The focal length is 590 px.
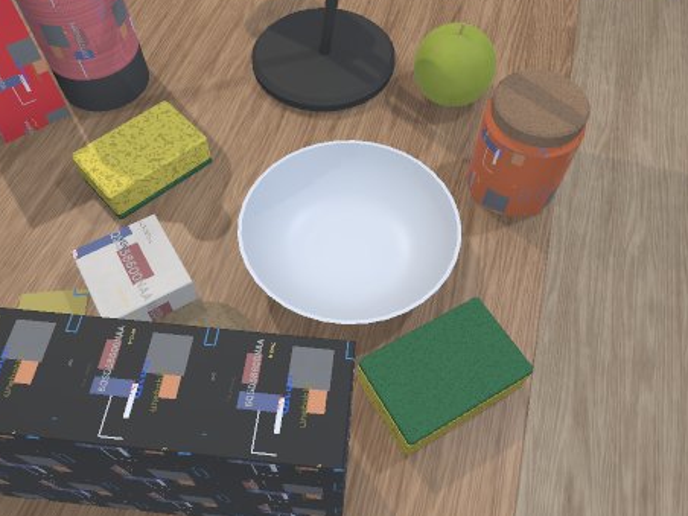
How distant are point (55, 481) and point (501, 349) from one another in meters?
0.296

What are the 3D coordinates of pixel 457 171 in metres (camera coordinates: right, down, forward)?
(0.106, -0.081, 0.557)

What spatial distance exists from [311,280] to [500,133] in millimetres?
190

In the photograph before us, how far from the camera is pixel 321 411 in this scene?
9.64 inches

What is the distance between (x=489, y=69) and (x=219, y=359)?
416 millimetres

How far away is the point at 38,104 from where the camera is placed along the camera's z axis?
0.562 metres

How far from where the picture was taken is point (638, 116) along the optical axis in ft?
5.719

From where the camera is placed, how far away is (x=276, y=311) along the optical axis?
0.477 metres

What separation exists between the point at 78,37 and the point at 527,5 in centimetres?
48.4

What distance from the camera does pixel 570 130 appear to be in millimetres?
445

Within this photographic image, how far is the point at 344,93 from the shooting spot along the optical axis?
0.585m

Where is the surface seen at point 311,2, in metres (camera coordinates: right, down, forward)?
(-0.038, -0.294, 0.689)

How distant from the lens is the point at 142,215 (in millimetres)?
527

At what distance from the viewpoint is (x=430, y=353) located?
42.1 cm

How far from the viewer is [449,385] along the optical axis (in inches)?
16.09

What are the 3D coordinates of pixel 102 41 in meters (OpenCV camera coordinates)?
(-0.217, -0.194, 0.536)
